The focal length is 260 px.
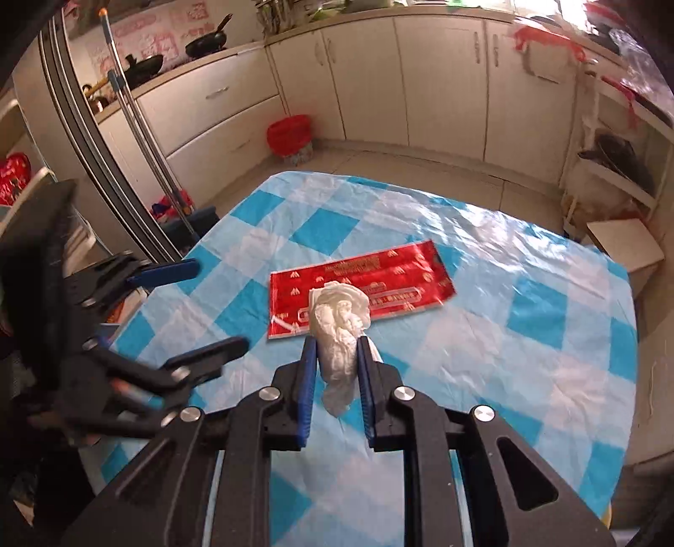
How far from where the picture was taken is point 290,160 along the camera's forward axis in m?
1.311

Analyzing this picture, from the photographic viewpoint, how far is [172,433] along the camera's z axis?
5.3cm

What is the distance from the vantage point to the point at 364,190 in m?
0.299

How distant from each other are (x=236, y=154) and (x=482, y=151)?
1.201 meters

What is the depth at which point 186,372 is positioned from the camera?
0.109 meters

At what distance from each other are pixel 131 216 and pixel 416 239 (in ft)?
2.043

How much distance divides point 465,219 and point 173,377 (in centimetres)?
27.4

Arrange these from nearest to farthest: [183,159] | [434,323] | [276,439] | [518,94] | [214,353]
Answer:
1. [276,439]
2. [214,353]
3. [434,323]
4. [518,94]
5. [183,159]

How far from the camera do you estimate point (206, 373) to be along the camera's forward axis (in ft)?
0.387

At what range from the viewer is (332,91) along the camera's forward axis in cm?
106.2

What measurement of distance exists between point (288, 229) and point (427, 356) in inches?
7.78

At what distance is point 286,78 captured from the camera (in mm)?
1097

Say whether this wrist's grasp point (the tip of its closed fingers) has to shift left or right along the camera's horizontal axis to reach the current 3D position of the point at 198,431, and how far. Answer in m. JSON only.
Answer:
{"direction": "left", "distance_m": 0.041}

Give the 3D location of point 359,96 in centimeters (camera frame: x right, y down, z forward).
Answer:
(11.1, -90.1, 102.0)

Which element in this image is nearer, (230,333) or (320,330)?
(320,330)

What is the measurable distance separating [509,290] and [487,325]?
0.042m

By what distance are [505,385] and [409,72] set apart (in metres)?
1.176

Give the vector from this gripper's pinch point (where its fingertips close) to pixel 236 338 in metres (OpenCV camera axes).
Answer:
(-0.061, -0.002, 0.017)

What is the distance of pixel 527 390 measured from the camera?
0.434 feet

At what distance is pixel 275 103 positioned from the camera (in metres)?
1.196

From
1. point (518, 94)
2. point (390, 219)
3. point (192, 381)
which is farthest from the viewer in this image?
point (518, 94)

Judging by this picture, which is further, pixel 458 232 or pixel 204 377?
pixel 458 232

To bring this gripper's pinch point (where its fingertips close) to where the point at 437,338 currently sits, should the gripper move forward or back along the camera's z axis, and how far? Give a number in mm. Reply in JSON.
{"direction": "forward", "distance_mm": 46}

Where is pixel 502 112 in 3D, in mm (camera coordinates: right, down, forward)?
(652, -673, 699)

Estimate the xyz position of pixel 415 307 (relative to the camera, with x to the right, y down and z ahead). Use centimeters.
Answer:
(6.1, 1.9, 19.4)

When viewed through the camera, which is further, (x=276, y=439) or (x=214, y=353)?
(x=214, y=353)

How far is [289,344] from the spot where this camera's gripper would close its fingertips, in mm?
80
